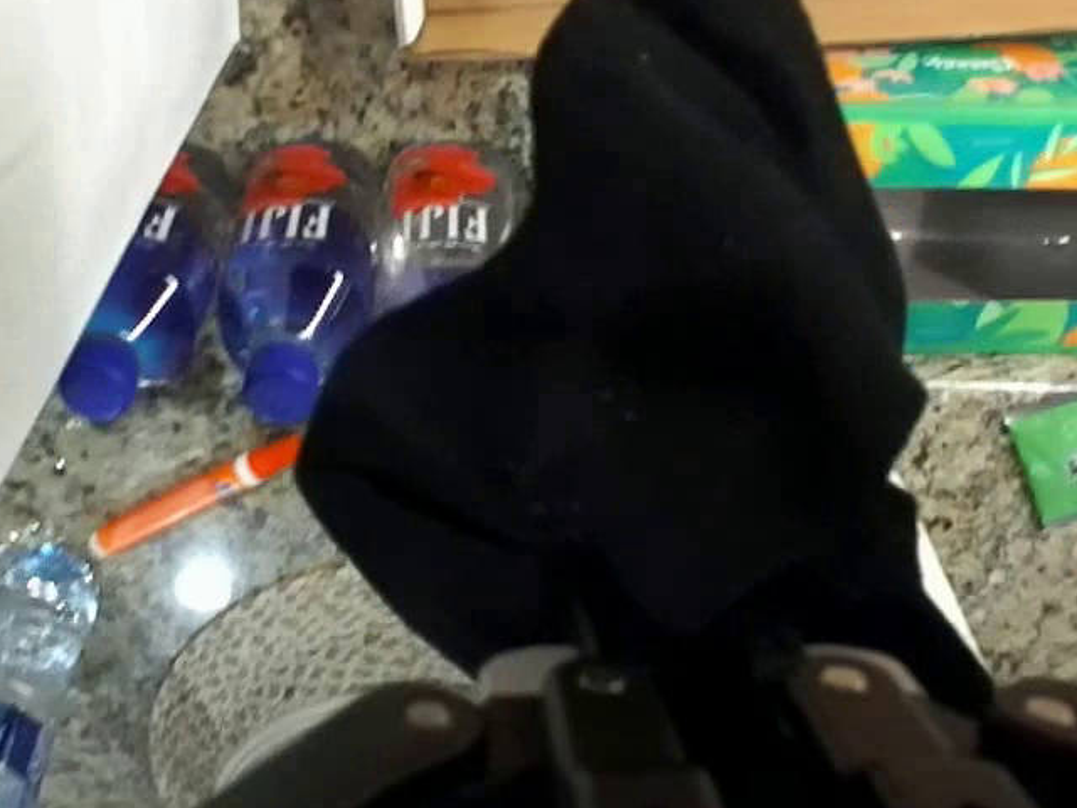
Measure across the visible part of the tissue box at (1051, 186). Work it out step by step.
Physical span ≈ 13.7 cm
Endpoints: (1046, 41), (1058, 350)
Span in the image = √((1058 - 1046)² + (350 - 41)²) = 309 px
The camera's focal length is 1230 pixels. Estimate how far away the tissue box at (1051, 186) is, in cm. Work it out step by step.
Depth = focal length · physical span / span in the image = 1230 · 13.7 / 309 = 54.5 cm
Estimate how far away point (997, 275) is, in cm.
55.4
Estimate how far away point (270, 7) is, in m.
0.571
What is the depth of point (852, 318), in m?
0.143
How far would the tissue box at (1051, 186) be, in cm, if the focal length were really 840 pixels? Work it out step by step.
Depth = focal length · physical span / span in the image = 840 · 13.7 / 309 = 37.2 cm
